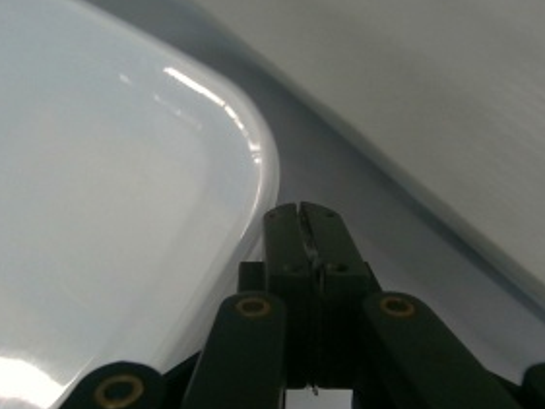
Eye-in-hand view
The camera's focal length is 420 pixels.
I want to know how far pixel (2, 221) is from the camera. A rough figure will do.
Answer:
Somewhere near 7 inches.
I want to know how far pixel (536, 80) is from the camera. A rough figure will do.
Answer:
Somewhere near 6 inches.
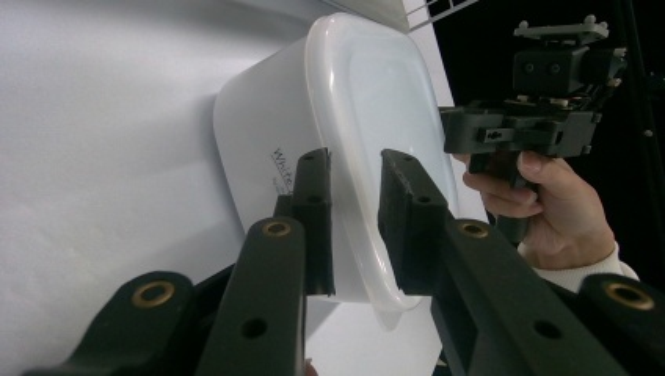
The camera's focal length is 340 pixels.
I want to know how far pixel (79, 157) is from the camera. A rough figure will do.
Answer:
Somewhere near 4 inches.
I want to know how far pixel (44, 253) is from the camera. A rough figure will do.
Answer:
Somewhere near 4 inches.
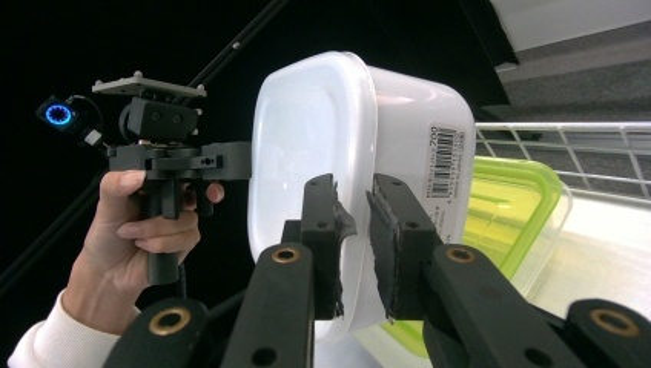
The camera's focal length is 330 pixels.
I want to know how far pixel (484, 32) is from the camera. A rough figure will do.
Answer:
Somewhere near 66 inches.
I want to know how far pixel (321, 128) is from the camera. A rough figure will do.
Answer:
Somewhere near 5 inches.
